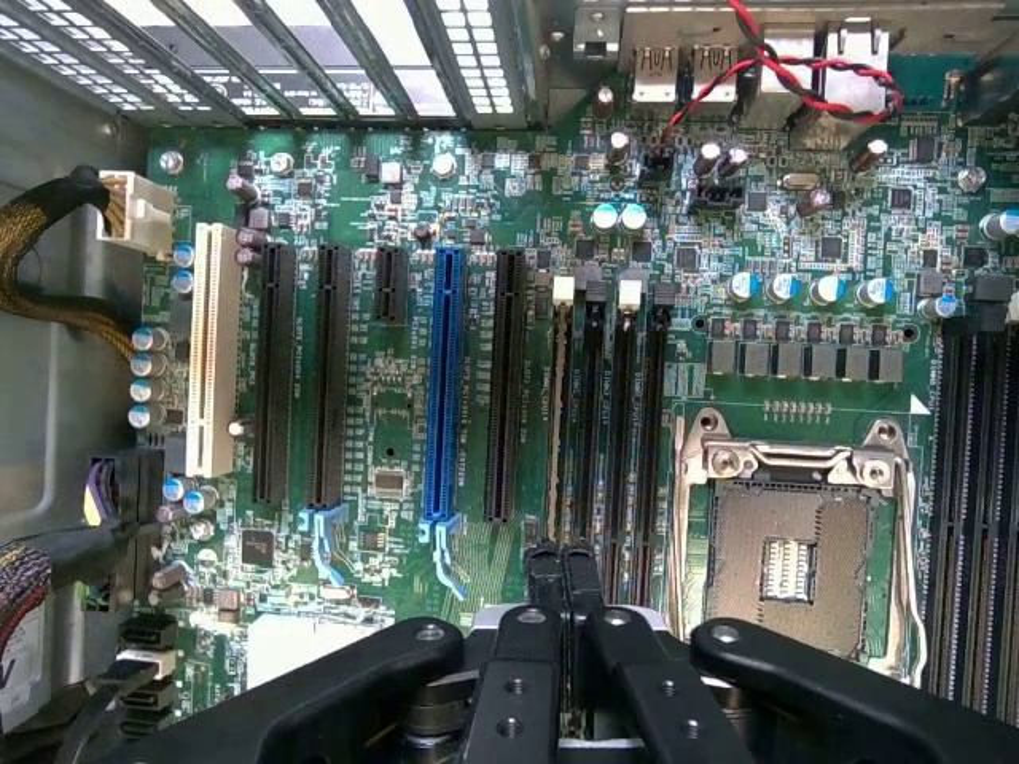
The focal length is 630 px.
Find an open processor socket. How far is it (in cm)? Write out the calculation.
Pixel: (788, 557)
Endpoints: (670, 537), (913, 552)
Size in pixels = √((913 - 670)² + (552 - 537)²) = 243 px
Actual size ≈ 7.7 cm
Depth = focal length · actual size / size in pixels = 630 · 7.7 / 243 = 20.0 cm
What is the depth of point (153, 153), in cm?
22.5
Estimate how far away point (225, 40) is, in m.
0.166
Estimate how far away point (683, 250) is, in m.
0.206
